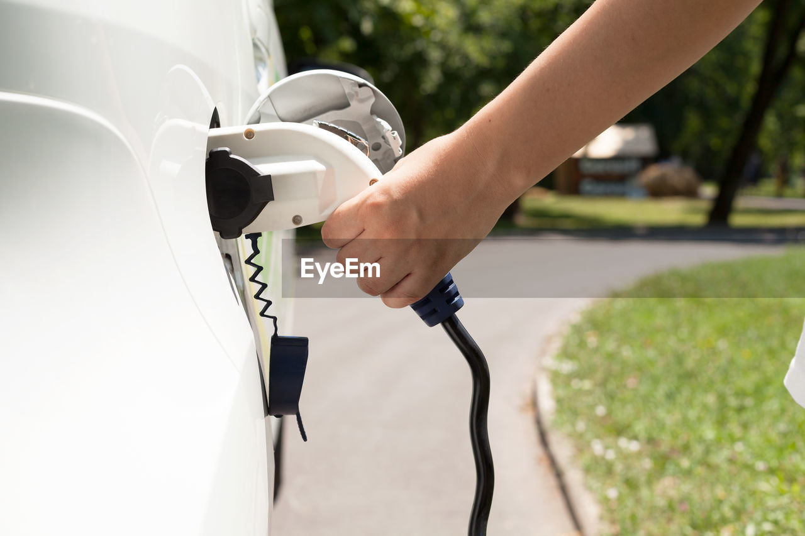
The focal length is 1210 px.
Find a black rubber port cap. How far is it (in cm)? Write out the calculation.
Position in the image: (234, 192)
Edge pixels: (227, 148), (240, 235)
Apparent size = sqrt((240 - 227)^2 + (235 - 148)^2) = 88 px
True size ≈ 5.5 cm
Depth = focal length * true size / apparent size = 1210 * 5.5 / 88 = 75.6 cm
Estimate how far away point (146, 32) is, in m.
0.694
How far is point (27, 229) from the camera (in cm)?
64.6
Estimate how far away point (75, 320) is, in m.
0.644
